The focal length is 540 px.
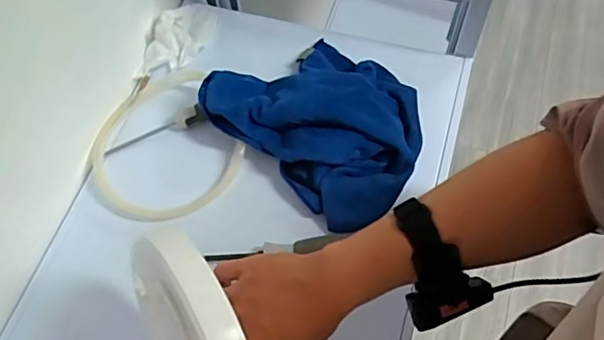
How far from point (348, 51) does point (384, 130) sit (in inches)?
7.08

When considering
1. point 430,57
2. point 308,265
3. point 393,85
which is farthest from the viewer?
point 430,57

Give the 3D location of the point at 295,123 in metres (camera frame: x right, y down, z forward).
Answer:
(-0.008, -0.051, 0.592)

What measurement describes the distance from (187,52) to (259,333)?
0.411 m

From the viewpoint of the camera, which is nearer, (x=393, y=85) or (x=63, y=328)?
(x=63, y=328)

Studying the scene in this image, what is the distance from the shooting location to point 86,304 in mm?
569

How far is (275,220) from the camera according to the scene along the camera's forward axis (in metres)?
0.595

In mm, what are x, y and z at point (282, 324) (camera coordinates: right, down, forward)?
(-17, 129, 450)

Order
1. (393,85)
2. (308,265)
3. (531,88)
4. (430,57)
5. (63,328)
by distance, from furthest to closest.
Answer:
1. (531,88)
2. (430,57)
3. (393,85)
4. (63,328)
5. (308,265)

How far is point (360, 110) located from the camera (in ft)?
1.930

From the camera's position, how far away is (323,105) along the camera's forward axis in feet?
1.915

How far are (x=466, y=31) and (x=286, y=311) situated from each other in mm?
428

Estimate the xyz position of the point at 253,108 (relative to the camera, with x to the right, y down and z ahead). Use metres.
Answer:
(-0.054, -0.069, 0.607)

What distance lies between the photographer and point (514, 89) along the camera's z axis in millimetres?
1807

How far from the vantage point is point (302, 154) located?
586mm

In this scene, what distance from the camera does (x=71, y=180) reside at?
2.533ft

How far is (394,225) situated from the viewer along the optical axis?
446 millimetres

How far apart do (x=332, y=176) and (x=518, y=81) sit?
1416mm

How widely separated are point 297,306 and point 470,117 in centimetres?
152.7

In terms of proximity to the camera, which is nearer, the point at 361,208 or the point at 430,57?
the point at 361,208

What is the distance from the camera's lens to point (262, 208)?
0.602m

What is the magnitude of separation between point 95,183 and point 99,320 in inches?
6.18
